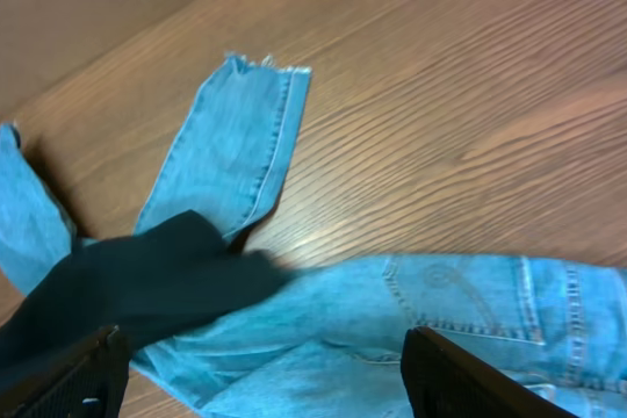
The jeans at pixel column 419, row 314, left or right of the fingertips, and how much (cm)?
=> 16.2cm right.
Sideways distance, fingertips to the black garment at pixel column 129, row 290 (cm)?
=> 15.3cm left.
Along the tool's pointing axis, how far past the tip is the black garment at pixel column 129, row 290 (cm)?
=> Approximately 27.1cm.
